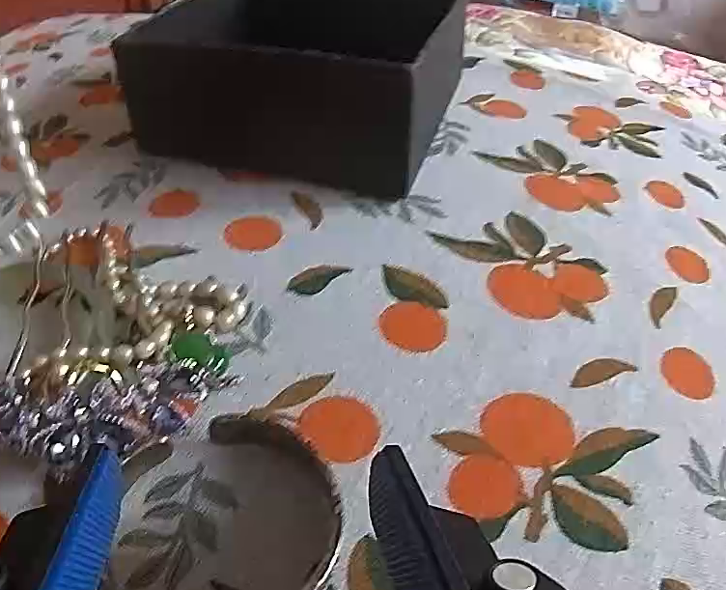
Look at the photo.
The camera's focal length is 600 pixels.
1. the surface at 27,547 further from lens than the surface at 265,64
no
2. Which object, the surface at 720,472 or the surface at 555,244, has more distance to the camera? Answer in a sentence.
Of the two, the surface at 720,472 and the surface at 555,244, the farther is the surface at 555,244.
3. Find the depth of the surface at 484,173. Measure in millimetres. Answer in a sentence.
Seen from the camera, the surface at 484,173 lies at a depth of 247 mm.
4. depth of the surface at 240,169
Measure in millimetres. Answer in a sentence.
From where the picture was taken, the surface at 240,169 is about 241 mm away.
